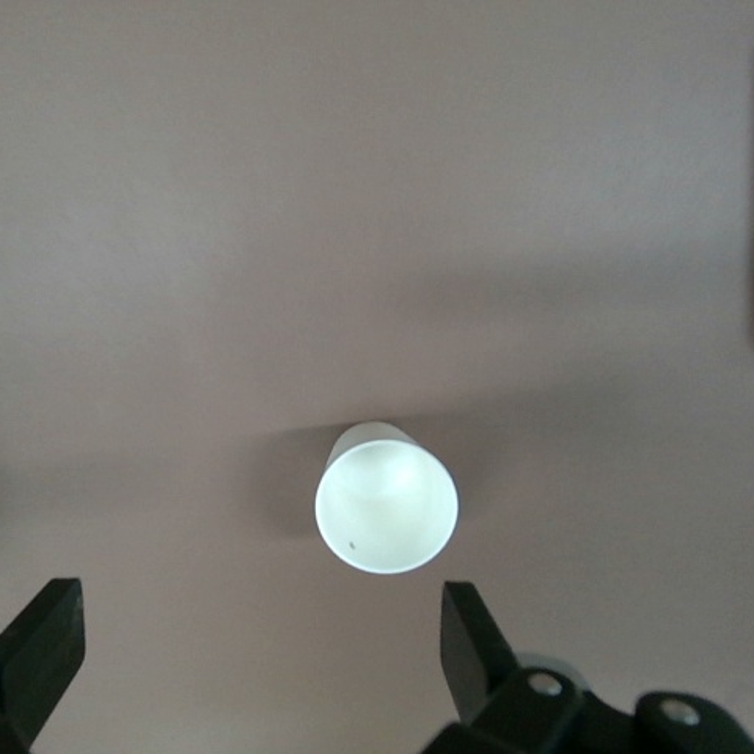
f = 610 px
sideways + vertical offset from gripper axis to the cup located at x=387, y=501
2.7 in to the right, 1.5 in down
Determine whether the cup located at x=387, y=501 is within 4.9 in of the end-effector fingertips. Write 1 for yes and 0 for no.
0
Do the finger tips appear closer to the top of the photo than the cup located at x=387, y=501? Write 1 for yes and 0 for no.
0
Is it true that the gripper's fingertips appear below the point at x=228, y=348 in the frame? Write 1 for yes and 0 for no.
1
